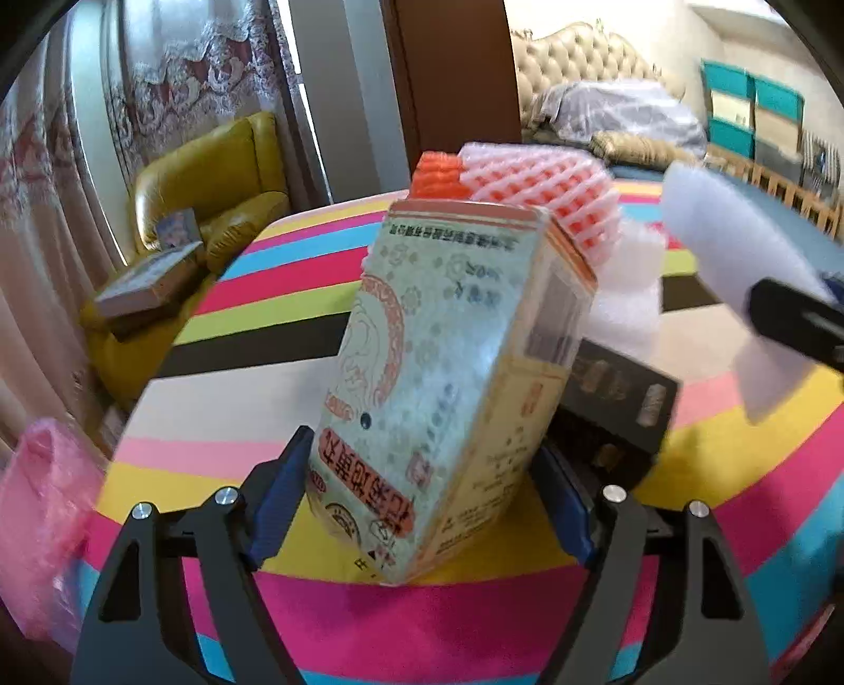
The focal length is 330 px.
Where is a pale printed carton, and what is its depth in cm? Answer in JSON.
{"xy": [449, 380], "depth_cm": 6.9}
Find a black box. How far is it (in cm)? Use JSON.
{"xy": [617, 401], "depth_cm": 9.2}
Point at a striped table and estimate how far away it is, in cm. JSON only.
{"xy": [222, 422], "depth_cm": 16.3}
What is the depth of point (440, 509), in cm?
6.6
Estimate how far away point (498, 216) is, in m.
0.068
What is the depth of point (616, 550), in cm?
5.1
